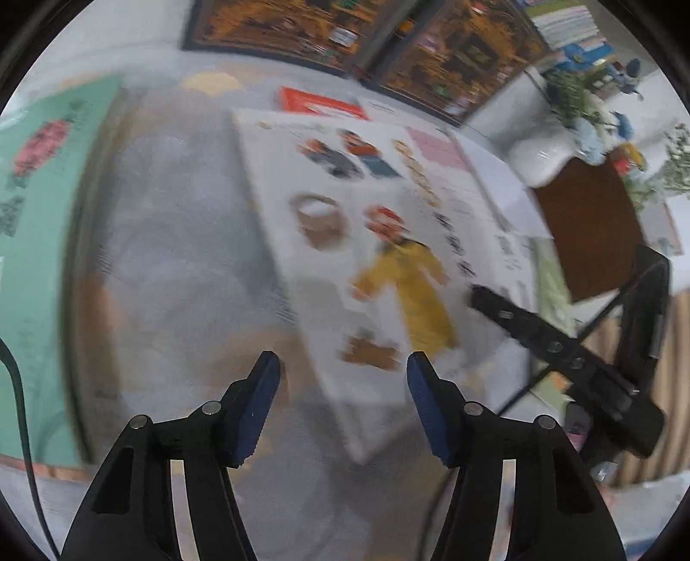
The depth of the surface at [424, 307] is 0.162 metres.
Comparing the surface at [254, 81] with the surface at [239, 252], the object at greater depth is the surface at [254, 81].
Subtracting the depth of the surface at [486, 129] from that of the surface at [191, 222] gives -0.273 metres.
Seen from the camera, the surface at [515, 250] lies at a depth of 0.262 metres.
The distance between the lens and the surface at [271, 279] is 0.130 metres.
